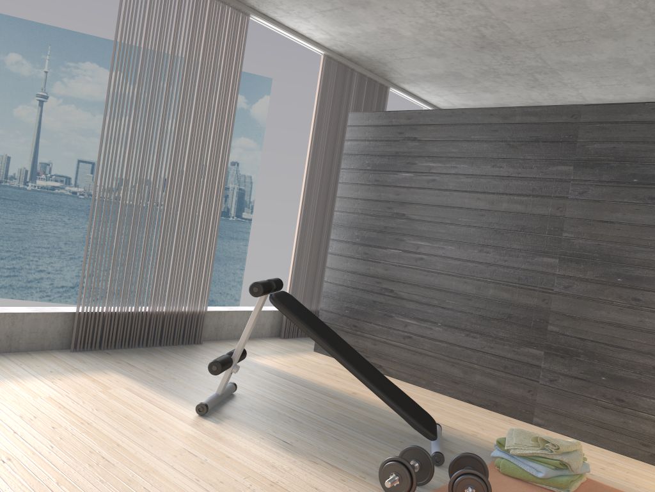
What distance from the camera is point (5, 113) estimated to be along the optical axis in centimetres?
2967

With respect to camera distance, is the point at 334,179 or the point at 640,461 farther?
the point at 334,179

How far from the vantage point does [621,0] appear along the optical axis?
11.6ft

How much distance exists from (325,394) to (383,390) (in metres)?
0.89

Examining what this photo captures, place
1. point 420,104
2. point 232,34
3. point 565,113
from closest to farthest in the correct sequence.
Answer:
point 565,113, point 232,34, point 420,104

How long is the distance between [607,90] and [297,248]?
326 cm

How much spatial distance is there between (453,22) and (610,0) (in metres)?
1.10

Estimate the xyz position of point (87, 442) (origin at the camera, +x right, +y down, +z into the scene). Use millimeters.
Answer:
(-1049, 856, 2476)

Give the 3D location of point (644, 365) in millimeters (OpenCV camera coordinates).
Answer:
(1888, 711, 3380)

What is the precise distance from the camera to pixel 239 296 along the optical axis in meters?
34.4

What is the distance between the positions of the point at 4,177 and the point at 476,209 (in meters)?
31.6

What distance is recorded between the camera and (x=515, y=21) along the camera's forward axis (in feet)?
13.4

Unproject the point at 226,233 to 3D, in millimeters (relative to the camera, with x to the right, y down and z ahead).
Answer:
(-6052, -745, 33861)

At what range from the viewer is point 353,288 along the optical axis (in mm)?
4833

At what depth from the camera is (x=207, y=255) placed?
4.63m

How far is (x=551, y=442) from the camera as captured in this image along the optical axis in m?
2.78

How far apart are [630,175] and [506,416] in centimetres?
177

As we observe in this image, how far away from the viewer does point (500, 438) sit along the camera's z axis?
2.92 meters

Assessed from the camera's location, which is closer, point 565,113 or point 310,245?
point 565,113

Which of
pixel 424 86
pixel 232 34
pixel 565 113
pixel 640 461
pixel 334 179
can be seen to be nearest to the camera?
pixel 640 461

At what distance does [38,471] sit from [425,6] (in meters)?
3.67

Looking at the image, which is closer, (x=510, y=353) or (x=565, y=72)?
(x=510, y=353)

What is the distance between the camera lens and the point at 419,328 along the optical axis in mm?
4386
